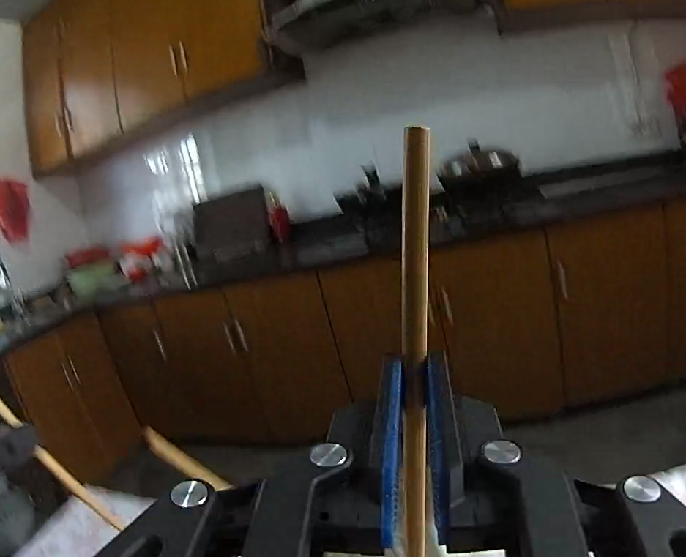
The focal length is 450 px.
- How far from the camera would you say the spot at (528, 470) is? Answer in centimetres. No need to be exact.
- roughly 7 cm
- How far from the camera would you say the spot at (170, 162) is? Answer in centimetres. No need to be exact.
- roughly 222 cm
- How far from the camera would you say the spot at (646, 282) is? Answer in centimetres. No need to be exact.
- roughly 121 cm
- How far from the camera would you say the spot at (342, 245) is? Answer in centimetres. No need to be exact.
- roughly 162 cm
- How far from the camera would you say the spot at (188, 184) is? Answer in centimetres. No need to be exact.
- roughly 221 cm
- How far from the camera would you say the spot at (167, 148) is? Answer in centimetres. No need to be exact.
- roughly 221 cm
